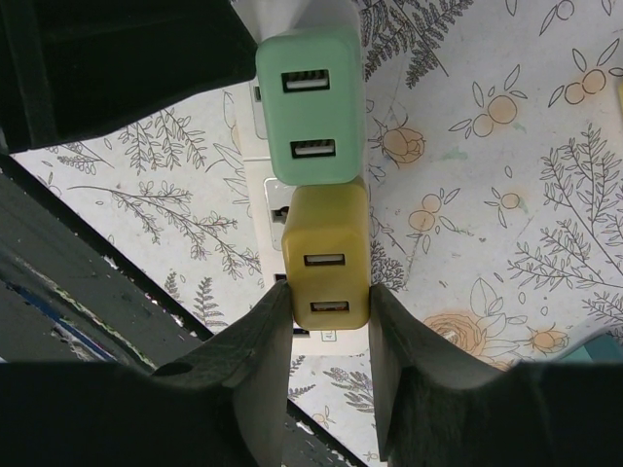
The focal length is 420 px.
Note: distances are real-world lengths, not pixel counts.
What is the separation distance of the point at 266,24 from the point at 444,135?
0.09 metres

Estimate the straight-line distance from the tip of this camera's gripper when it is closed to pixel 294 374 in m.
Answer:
0.13

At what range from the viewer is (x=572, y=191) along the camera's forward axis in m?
0.19

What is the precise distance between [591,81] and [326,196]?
122 millimetres

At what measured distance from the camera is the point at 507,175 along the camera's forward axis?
18.8cm

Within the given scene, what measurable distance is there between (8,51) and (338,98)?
0.07 meters

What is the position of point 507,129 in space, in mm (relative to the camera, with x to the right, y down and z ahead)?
(86, -45, 179)

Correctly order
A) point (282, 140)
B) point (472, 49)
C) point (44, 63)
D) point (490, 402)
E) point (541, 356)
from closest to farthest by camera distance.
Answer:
point (490, 402)
point (44, 63)
point (282, 140)
point (472, 49)
point (541, 356)

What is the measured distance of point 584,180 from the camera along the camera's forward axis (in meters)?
0.18

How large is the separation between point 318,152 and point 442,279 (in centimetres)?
12.9

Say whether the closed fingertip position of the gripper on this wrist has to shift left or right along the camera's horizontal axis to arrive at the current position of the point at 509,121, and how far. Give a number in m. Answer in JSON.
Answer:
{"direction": "right", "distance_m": 0.078}

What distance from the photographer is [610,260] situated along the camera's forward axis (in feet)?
0.66

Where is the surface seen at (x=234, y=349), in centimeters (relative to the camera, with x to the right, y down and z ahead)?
(-1.5, 2.3, 8.5)

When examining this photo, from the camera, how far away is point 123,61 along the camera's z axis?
0.355 feet

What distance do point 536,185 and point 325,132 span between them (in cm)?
12.5

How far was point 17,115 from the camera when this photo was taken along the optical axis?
3.31 inches

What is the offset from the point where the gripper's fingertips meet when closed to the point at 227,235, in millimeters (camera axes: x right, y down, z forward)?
(-51, -19, 73)

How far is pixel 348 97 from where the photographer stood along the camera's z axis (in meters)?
0.11

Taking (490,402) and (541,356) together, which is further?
(541,356)

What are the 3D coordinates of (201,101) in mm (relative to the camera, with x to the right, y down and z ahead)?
(-49, -59, 192)

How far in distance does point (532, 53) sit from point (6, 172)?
255mm

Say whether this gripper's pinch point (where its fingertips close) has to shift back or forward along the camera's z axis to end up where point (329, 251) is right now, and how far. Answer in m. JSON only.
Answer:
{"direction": "back", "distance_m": 0.020}

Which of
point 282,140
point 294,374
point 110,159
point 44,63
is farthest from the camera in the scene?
point 294,374

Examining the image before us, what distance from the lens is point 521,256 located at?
0.20m

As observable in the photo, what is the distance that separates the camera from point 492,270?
21.1 centimetres

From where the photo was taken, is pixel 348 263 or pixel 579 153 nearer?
pixel 348 263
